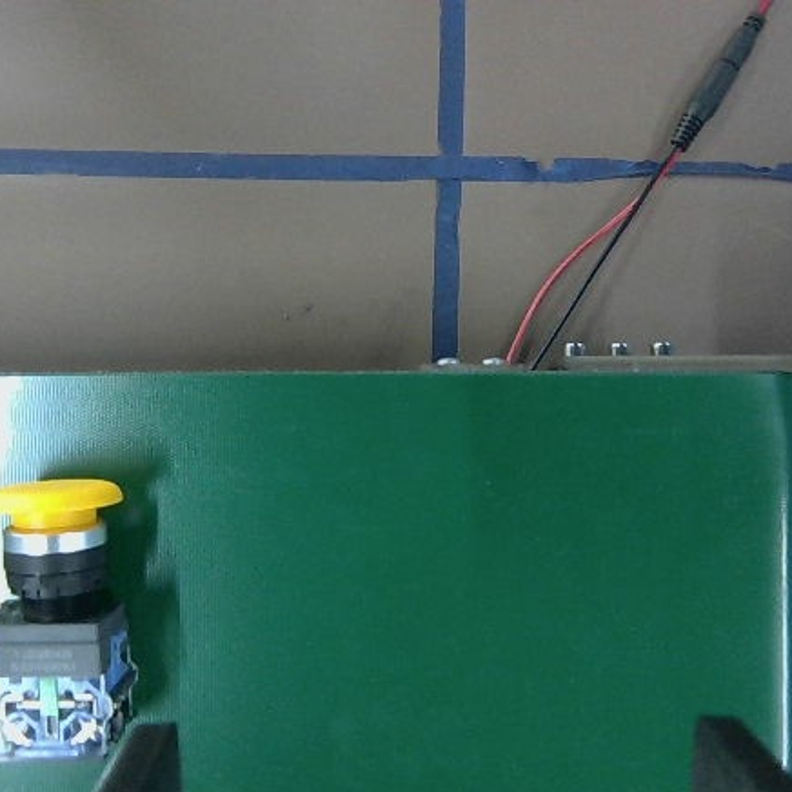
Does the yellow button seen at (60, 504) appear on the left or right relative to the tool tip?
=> left
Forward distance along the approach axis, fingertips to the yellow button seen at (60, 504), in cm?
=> 9.4
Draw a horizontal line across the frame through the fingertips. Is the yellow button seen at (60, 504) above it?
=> yes
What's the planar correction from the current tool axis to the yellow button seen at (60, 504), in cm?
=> left by 10.3 / up by 2.7
